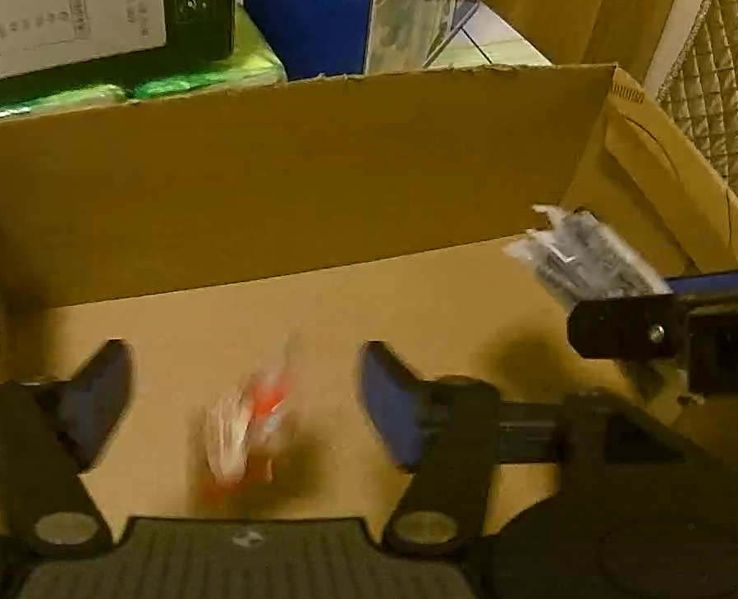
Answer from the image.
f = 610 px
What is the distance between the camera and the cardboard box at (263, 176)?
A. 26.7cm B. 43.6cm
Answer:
A
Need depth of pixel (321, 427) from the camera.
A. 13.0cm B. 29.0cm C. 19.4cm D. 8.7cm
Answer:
B
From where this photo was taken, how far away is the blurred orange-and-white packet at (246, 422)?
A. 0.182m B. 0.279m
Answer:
B
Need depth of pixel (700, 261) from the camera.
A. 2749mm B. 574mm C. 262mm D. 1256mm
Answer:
C
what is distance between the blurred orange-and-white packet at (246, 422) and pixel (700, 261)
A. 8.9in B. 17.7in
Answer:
A
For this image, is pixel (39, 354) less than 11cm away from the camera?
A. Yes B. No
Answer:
B
